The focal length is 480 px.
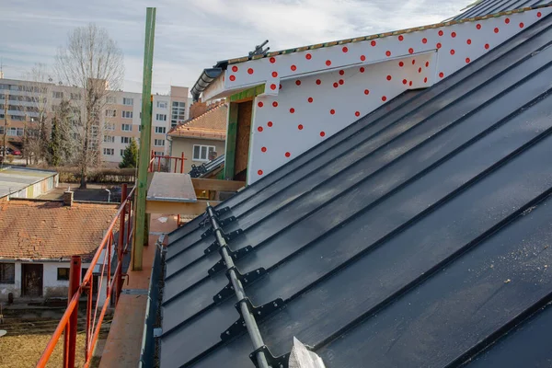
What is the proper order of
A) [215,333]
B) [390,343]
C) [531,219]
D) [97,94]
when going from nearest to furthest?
[390,343] < [531,219] < [215,333] < [97,94]

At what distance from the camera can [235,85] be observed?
20.0ft

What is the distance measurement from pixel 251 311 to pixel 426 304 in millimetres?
1025

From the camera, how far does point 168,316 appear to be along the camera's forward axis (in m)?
3.59

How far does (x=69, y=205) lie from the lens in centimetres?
2798

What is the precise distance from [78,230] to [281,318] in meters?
26.4

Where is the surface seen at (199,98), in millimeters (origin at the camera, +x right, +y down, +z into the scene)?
(-1485, -1645, 9336)

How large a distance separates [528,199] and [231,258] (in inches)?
83.9

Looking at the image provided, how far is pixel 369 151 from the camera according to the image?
194 inches

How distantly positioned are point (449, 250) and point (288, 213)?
1.98 m

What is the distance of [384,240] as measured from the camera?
3.01 m

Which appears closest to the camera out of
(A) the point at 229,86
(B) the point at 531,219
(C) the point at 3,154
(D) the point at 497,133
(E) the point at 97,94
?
(B) the point at 531,219

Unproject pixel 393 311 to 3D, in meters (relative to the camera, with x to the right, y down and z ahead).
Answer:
(0.56, 0.61, 2.29)

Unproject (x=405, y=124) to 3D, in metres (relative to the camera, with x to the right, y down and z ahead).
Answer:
(1.39, -0.64, 5.20)

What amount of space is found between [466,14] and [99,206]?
24.2 m

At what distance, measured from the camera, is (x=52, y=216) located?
88.9 ft

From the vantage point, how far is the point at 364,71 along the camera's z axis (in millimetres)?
6598

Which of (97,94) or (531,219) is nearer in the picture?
(531,219)

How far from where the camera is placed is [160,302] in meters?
4.29

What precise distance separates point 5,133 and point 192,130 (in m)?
31.9

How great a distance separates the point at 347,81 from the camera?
6.59 meters

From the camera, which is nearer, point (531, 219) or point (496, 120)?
point (531, 219)

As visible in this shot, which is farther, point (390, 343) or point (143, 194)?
point (143, 194)
